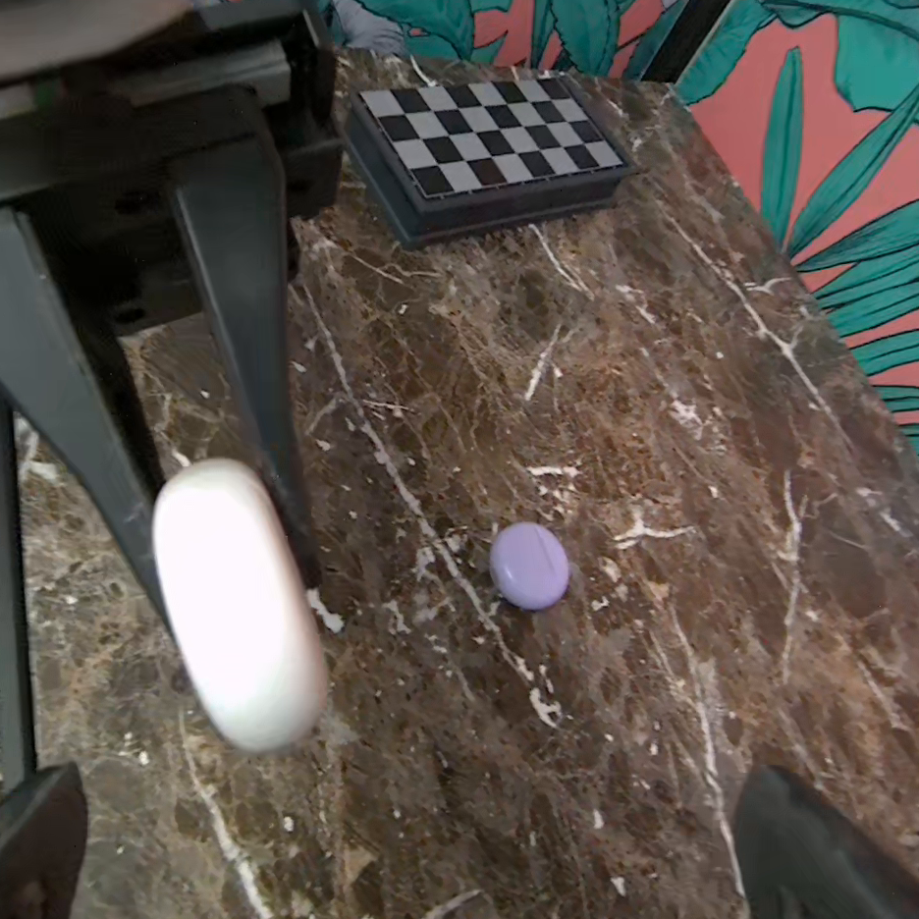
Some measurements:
What's the actual width across the small checkerboard? Answer: ~0.13 metres
